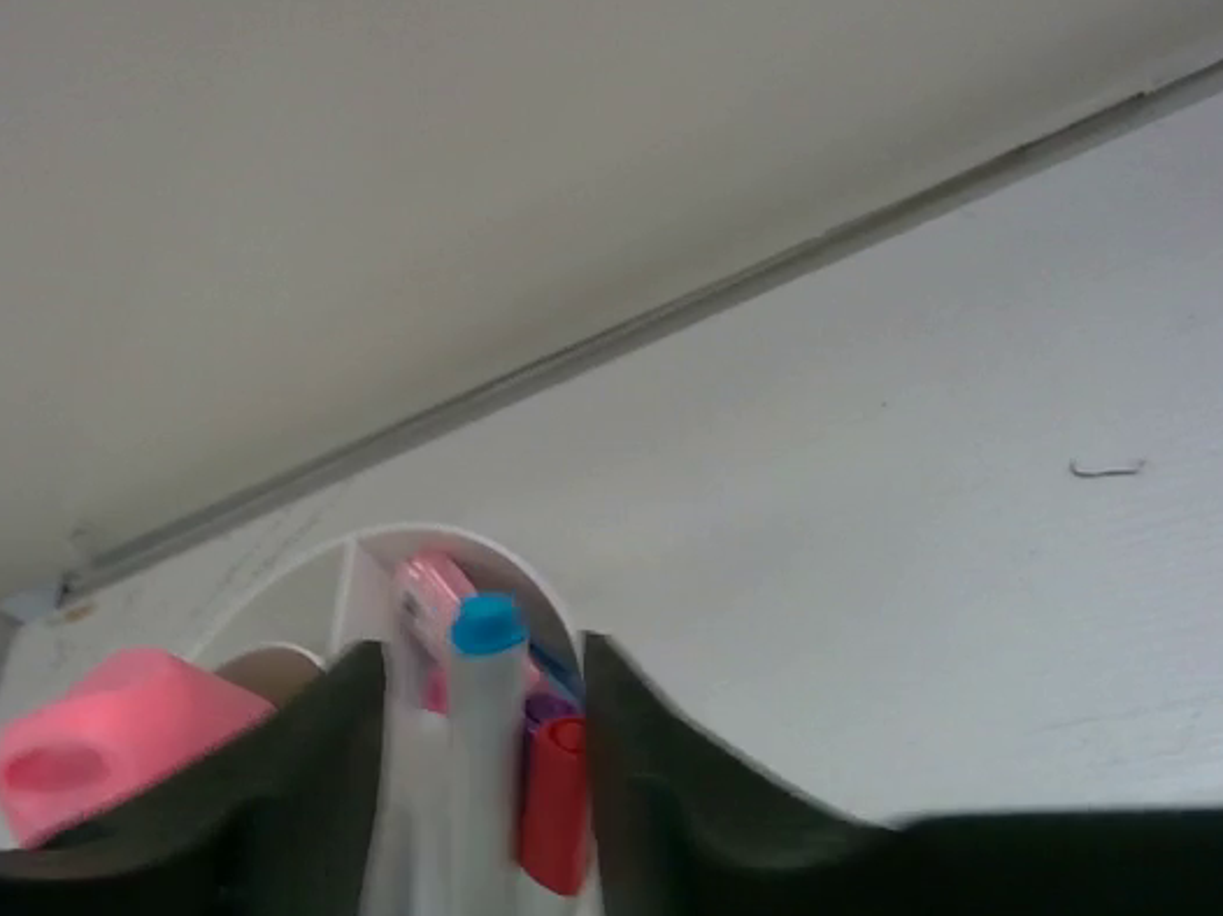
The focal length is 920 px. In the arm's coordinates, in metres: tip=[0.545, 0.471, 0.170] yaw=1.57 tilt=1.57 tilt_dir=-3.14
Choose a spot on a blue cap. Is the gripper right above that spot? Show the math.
Blue cap: at (489, 626)
Spot straight below the gripper: (495, 667)
Offset right in the picture ≈ 0.001 m
Offset up in the picture ≈ 0.005 m
Picture right, in the arm's axes = (cos(yaw), sin(yaw)) = (cos(1.57), sin(1.57)) = (0.001, 1.000)
Picture up, in the arm's axes = (-sin(yaw), cos(yaw)) = (-1.000, 0.001)
Move = offset right · picture right + offset up · picture up = 0.001 · (0.001, 1.000) + 0.005 · (-1.000, 0.001) = (-0.005, 0.001) m
New position = tip + move = (0.545, 0.471) + (-0.005, 0.001) = (0.540, 0.472) m
Distance to move = √((-0.005)² + 0.001²) = 0.005 m
Lined up (within 0.02 m)? 0.005 < 0.02, so yes
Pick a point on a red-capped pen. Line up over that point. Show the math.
Red-capped pen: at (554, 800)
Spot straight below the gripper: (495, 667)
Offset right in the picture ≈ -0.002 m
Offset up in the picture ≈ -0.015 m
Picture right, in the arm's axes = (cos(yaw), sin(yaw)) = (cos(1.57), sin(1.57)) = (0.001, 1.000)
Picture up, in the arm's axes = (-sin(yaw), cos(yaw)) = (-1.000, 0.001)
Move = offset right · picture right + offset up · picture up = -0.002 · (0.001, 1.000) + (-0.015) · (-1.000, 0.001) = (0.015, -0.002) m
New position = tip + move = (0.545, 0.471) + (0.015, -0.002) = (0.560, 0.469) m
Distance to move = √(0.015² + (-0.002)²) = 0.015 m
Lined up to begin with (within 0.02 m)? 0.015 < 0.02, so yes
